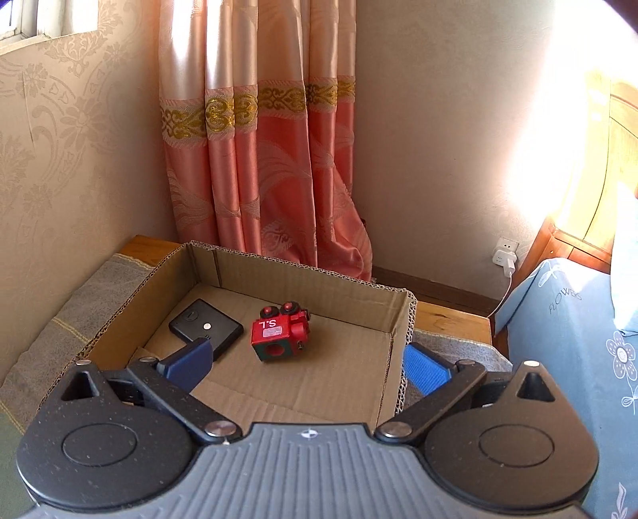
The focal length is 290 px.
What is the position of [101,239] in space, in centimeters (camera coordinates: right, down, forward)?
(-33.0, -5.4, 38.7)

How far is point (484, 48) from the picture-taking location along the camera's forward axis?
1.817 feet

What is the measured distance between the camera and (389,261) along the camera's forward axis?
109.8cm

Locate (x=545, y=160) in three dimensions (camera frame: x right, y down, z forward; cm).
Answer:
(76.7, -36.6, 68.1)

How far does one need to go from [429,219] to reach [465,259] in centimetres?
22.2

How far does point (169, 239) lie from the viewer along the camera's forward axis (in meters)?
0.549

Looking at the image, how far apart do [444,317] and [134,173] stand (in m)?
0.519

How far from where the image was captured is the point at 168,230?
0.544 m

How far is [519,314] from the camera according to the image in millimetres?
750

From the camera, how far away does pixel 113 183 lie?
38.0 centimetres

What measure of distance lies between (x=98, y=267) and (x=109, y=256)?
0.030 m

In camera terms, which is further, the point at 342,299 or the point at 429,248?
the point at 429,248

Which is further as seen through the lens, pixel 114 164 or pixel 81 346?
pixel 114 164

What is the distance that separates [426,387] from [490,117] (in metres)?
0.920

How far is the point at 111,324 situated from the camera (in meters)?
0.225

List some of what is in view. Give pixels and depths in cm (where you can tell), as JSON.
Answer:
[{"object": "cardboard box", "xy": [395, 367]}, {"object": "blue sheet", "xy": [570, 339]}, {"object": "pink curtain", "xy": [259, 172]}, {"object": "red toy train block", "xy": [279, 331], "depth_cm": 26.6}]

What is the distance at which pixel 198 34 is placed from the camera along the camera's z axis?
0.285 meters

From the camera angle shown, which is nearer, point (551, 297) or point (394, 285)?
point (551, 297)
